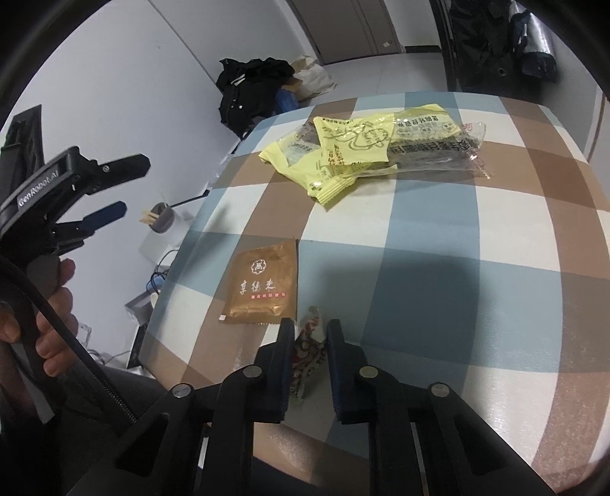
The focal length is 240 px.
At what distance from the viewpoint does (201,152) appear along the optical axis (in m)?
0.97

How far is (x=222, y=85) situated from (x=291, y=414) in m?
1.41

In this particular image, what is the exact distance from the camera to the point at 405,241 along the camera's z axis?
5.50 inches

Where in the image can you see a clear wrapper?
[431, 145]

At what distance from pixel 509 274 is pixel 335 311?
110mm

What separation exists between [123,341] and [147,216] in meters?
0.53

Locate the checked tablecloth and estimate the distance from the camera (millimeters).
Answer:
[457,267], 118 millimeters

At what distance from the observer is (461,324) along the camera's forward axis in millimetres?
104

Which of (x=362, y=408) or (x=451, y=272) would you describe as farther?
(x=451, y=272)

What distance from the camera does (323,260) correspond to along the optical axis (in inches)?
6.22

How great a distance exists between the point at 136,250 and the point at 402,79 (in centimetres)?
172.2

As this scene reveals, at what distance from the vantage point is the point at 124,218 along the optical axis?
0.70 metres

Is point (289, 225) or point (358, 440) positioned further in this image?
point (289, 225)

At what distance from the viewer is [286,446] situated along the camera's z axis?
0.11 meters

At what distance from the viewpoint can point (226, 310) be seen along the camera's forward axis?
16.8cm

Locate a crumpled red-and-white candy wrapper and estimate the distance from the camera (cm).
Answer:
[307, 343], 11.6 cm

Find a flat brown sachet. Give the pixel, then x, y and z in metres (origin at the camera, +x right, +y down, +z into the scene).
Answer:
[263, 284], at (-0.034, 0.014, 0.164)

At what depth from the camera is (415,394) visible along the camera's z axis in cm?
6.7

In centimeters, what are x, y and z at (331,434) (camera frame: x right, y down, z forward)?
(1.1, 9.3, 10.4)

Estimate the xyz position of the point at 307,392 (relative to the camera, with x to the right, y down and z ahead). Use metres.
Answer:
(-0.002, 0.073, 0.121)

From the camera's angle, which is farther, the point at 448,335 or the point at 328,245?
the point at 328,245
